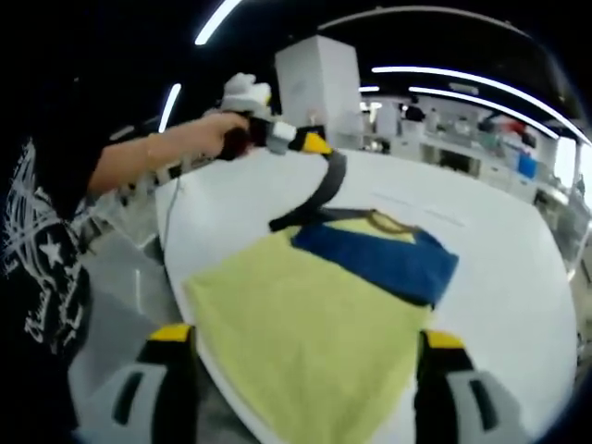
range to the surface at (415,289): 24.7 cm.
d(the surface at (379,98), the surface at (376,121)): 414.3 cm.
distance from the surface at (307,377) to the surface at (415,289): 19.3 cm.
shallower of the surface at (376,121) and the surface at (356,306): The surface at (356,306).
depth at the surface at (307,377): 17.9 cm.
farther target (the surface at (199,306), the surface at (379,98)): The surface at (379,98).
line length the surface at (336,90) to the surface at (356,306): 316.5 cm.
